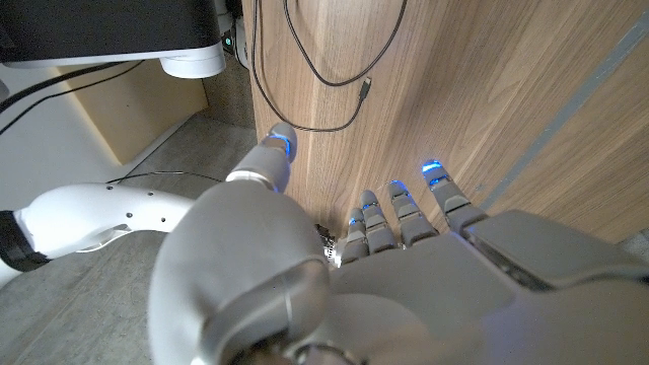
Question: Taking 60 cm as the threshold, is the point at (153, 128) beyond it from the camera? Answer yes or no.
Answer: Yes.

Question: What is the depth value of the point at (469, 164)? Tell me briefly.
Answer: Maybe 39.3 cm.

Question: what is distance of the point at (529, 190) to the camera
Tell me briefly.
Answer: Roughly 40.0 cm.

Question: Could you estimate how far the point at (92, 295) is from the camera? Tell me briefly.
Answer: Looks like 76.9 cm.

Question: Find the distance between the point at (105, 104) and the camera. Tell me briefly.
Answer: Depth: 97.5 cm.

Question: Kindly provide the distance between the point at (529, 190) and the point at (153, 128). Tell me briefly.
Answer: Somewhere around 157.4 cm.

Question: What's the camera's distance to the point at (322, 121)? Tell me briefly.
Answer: Depth: 39.5 cm.

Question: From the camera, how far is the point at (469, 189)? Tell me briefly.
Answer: About 42.5 cm from the camera.

